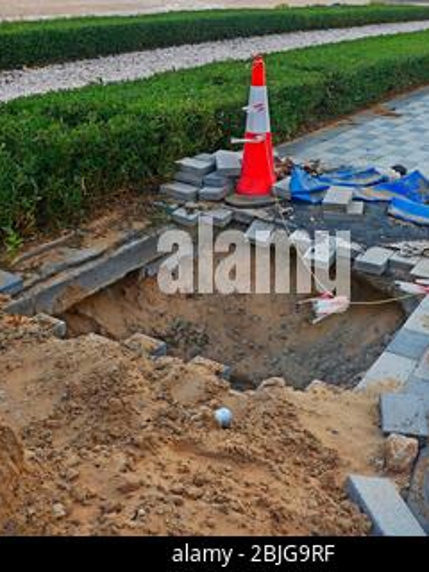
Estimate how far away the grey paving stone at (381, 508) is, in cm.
254.9
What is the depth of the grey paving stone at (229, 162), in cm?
602.3
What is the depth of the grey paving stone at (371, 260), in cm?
497.3
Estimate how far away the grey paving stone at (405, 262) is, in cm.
498.0
